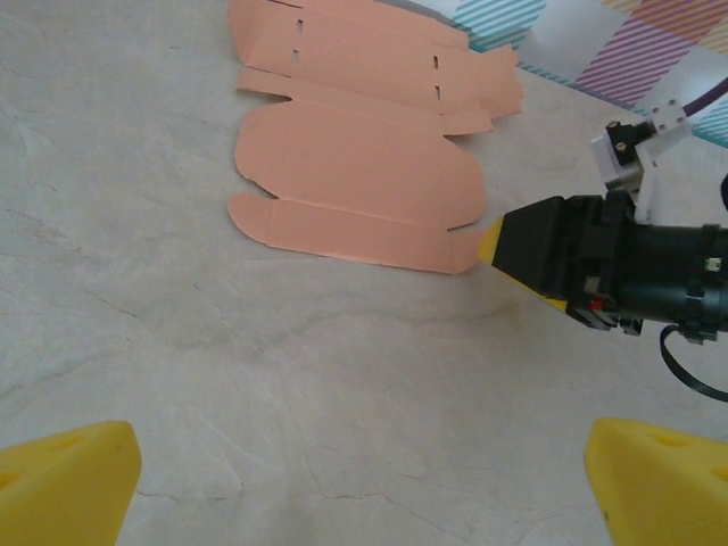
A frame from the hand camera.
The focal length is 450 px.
The sheet seen at (364, 183) appears at a camera distance of 37.4cm.
Compared with the fingertips, the sheet seen at (364, 183) sits off to the side by 0.6cm right.
